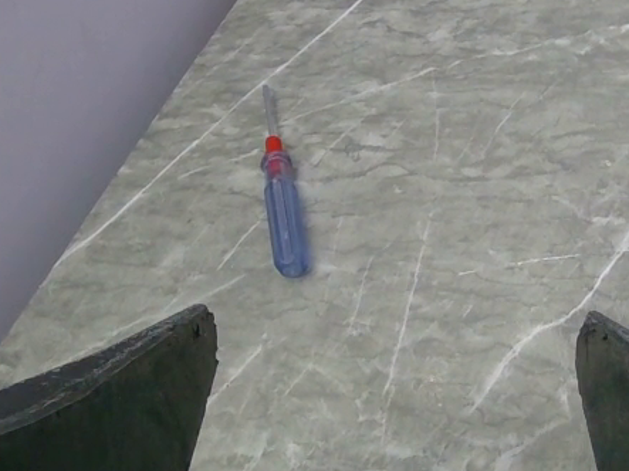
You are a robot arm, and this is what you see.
> Tell me the distance between the camera and pixel x=97, y=223.
Pixel x=97, y=223 has a depth from the camera of 34.7 centimeters.
> Can you tell if pixel x=7, y=178 is more than 20 centimeters away from the camera? (Y/N)
Y.
> How far away does pixel x=223, y=348 sit from the point where this was shot?
Pixel x=223, y=348 is at a depth of 27.4 centimeters.
